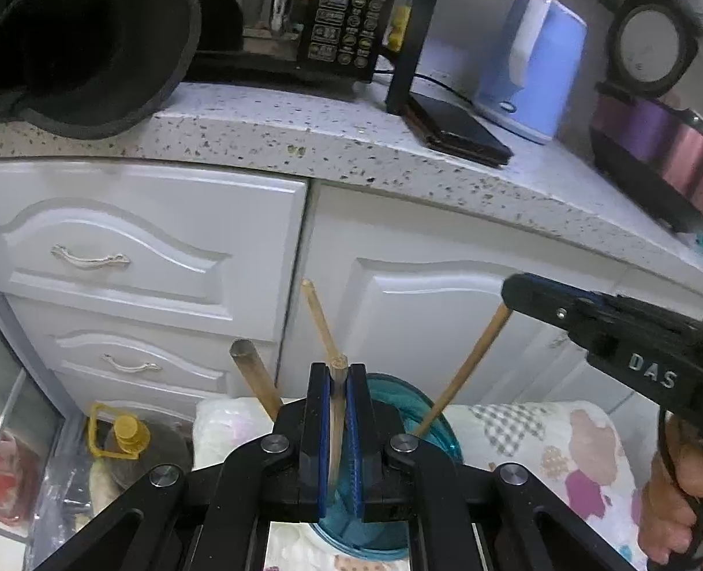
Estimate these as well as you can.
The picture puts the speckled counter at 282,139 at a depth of 25.0 centimetres.
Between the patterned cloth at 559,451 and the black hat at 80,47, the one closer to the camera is the black hat.
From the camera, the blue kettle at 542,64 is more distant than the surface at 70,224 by 12.9 centimetres.
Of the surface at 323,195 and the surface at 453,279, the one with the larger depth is the surface at 453,279.
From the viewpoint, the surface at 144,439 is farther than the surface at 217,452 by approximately 13.7 centimetres.
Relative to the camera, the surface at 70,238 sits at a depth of 28.8 centimetres.
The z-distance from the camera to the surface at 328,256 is 35.6 centimetres.
